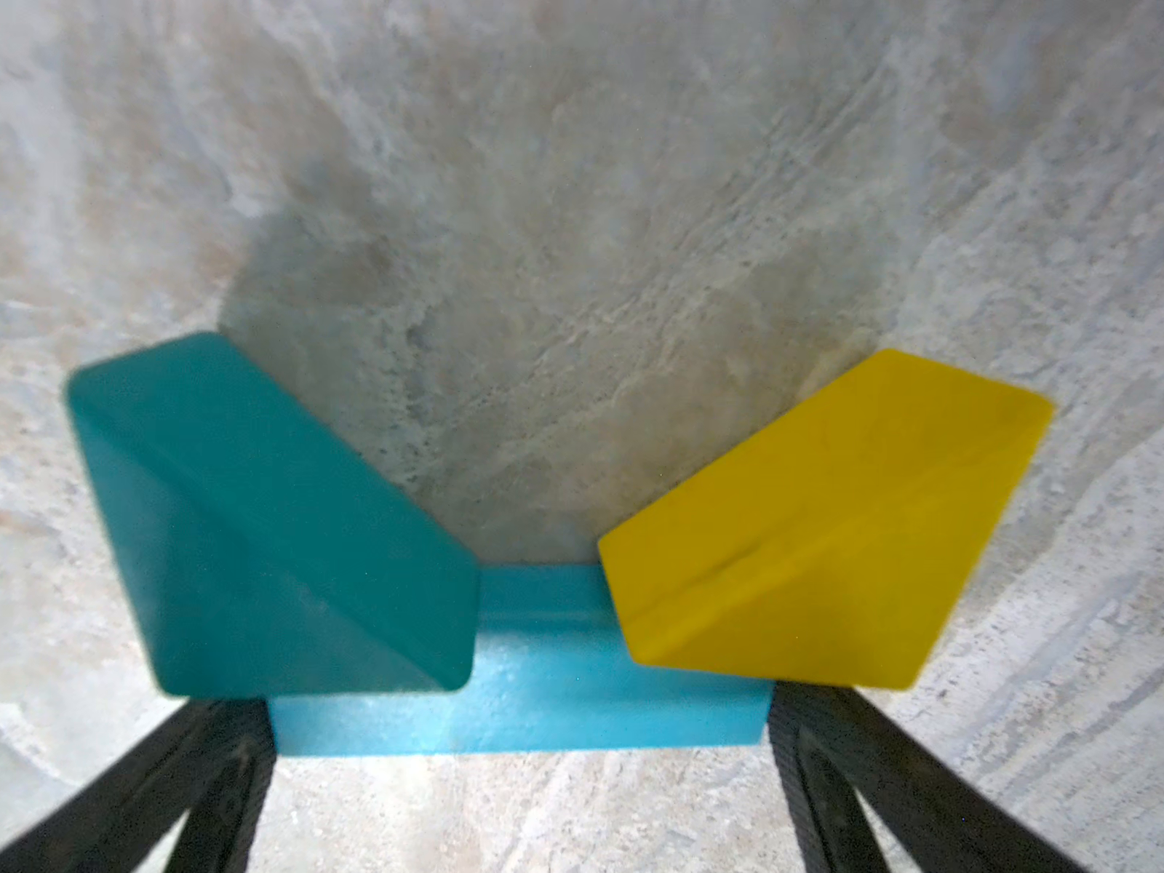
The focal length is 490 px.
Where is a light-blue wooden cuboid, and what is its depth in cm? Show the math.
Pixel: (563, 643)
Edges: (517, 566), (522, 752)
Apparent size = sqrt((522 - 517)**2 + (752 - 566)**2) = 186 px
Physical size ~ 3.3 cm
Distance from the camera = focal length * physical size / apparent size = 490 * 3.3 / 186 = 8.7 cm
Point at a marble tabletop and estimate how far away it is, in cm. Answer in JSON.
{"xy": [487, 189], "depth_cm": 7.3}
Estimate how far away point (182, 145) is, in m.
0.069
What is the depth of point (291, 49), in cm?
6.6
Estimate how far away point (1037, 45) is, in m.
0.072
